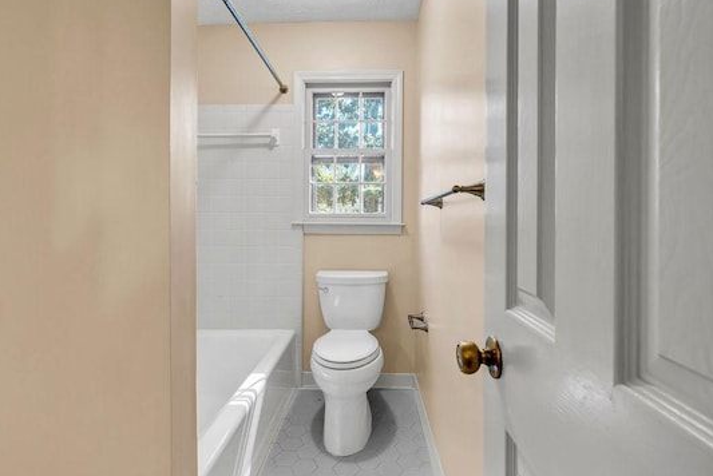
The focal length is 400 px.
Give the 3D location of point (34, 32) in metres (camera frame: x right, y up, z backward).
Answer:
(-0.69, 0.44, -0.81)

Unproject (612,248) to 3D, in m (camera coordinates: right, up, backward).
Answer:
(0.20, -0.01, -0.33)

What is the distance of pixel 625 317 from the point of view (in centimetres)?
33

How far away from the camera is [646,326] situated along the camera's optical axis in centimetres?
31

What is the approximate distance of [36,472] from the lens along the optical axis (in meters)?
0.85

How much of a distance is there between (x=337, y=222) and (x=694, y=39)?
2.30 m

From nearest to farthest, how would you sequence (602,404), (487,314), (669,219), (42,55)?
(669,219)
(602,404)
(487,314)
(42,55)

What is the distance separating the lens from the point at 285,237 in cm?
253

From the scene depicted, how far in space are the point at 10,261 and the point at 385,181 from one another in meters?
2.05

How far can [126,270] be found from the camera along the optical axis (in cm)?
83

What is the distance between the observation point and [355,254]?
8.39ft

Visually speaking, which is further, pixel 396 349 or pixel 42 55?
pixel 396 349

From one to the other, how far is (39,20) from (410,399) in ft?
7.65

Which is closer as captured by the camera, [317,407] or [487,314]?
[487,314]

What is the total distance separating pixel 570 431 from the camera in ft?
1.31

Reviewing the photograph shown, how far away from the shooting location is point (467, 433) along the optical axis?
45.9 inches

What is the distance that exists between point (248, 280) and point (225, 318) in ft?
0.93

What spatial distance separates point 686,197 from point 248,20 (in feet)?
8.95

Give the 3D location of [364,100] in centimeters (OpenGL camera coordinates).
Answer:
(5, 91, -263)

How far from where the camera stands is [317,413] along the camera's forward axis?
2.19 metres

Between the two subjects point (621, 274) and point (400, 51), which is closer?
point (621, 274)

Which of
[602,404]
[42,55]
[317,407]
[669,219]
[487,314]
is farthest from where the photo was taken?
[317,407]

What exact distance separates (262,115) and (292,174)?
42 centimetres
